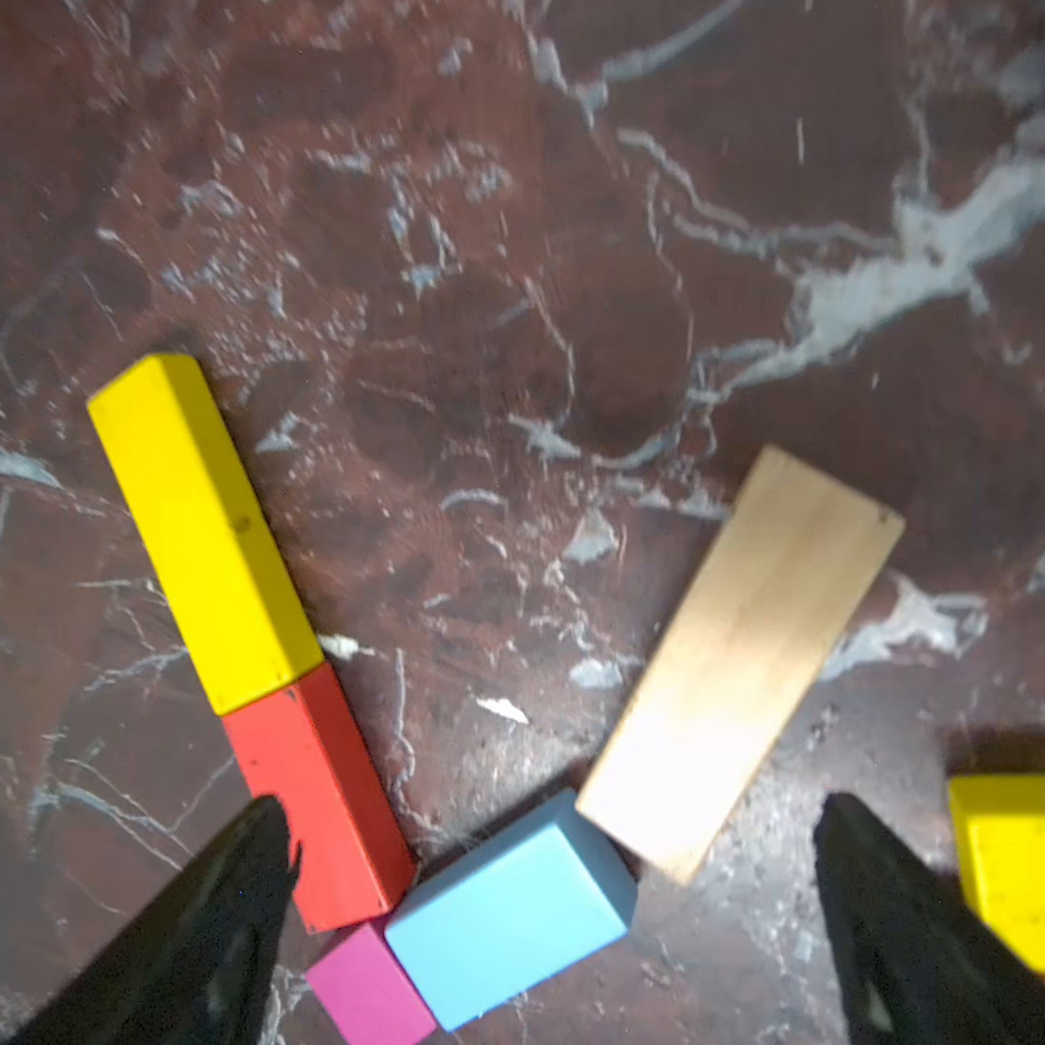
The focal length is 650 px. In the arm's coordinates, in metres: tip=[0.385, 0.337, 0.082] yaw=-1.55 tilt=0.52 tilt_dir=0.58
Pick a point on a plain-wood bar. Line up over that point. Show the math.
Plain-wood bar: at (741, 658)
Spot straight below the gripper: (631, 668)
Gap right in the picture ≈ 0.025 m
Gap up in the picture ≈ 0.009 m
Picture right, in the arm's axes = (cos(yaw), sin(yaw)) = (cos(-1.55), sin(-1.55)) = (0.021, -1.000)
Picture up, in the arm's axes = (-sin(yaw), cos(yaw)) = (1.000, 0.021)
Move = gap right × picture right + gap up × picture up = 0.025 × (0.021, -1.000) + 0.009 × (1.000, 0.021) = (0.010, -0.025) m
Target = tip + move = (0.385, 0.337) + (0.010, -0.025) = (0.395, 0.312) m
Length of the move = √(0.010² + (-0.025)²) = 0.027 m
Lined up to begin with (within 0.02 m)? 0.027 ≥ 0.02, so no
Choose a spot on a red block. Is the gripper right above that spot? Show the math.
Red block: at (318, 799)
Spot straight below the gripper: (631, 668)
Gap right in the picture ≈ -0.081 m
Gap up in the picture ≈ -0.037 m
Picture right, in the arm's axes = (cos(yaw), sin(yaw)) = (cos(-1.55), sin(-1.55)) = (0.021, -1.000)
Picture up, in the arm's axes = (-sin(yaw), cos(yaw)) = (1.000, 0.021)
Move = gap right × picture right + gap up × picture up = -0.081 × (0.021, -1.000) + (-0.037) × (1.000, 0.021) = (-0.039, 0.080) m
Target = tip + move = (0.385, 0.337) + (-0.039, 0.080) = (0.346, 0.417) m
Length of the move = √((-0.039)² + 0.080²) = 0.089 m
Lined up (within 0.02 m)? 0.089 ≥ 0.02, so no
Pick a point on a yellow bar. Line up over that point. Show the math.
Yellow bar: at (201, 528)
Spot straight below the gripper: (631, 668)
Gap right in the picture ≈ -0.114 m
Gap up in the picture ≈ 0.028 m
Picture right, in the arm's axes = (cos(yaw), sin(yaw)) = (cos(-1.55), sin(-1.55)) = (0.021, -1.000)
Picture up, in the arm's axes = (-sin(yaw), cos(yaw)) = (1.000, 0.021)
Move = gap right × picture right + gap up × picture up = -0.114 × (0.021, -1.000) + 0.028 × (1.000, 0.021) = (0.026, 0.115) m
Target = tip + move = (0.385, 0.337) + (0.026, 0.115) = (0.411, 0.452) m
Length of the move = √(0.026² + 0.115²) = 0.118 m
Lined up to begin with (within 0.02 m)? 0.118 ≥ 0.02, so no
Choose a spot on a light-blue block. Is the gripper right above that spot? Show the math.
Light-blue block: at (508, 909)
Spot straight below the gripper: (631, 668)
Gap right in the picture ≈ -0.028 m
Gap up in the picture ≈ -0.054 m
Picture right, in the arm's axes = (cos(yaw), sin(yaw)) = (cos(-1.55), sin(-1.55)) = (0.021, -1.000)
Picture up, in the arm's axes = (-sin(yaw), cos(yaw)) = (1.000, 0.021)
Move = gap right × picture right + gap up × picture up = -0.028 × (0.021, -1.000) + (-0.054) × (1.000, 0.021) = (-0.055, 0.027) m
Target = tip + move = (0.385, 0.337) + (-0.055, 0.027) = (0.330, 0.364) m
Length of the move = √((-0.055)² + 0.027²) = 0.061 m
Lined up (within 0.02 m)? 0.061 ≥ 0.02, so no
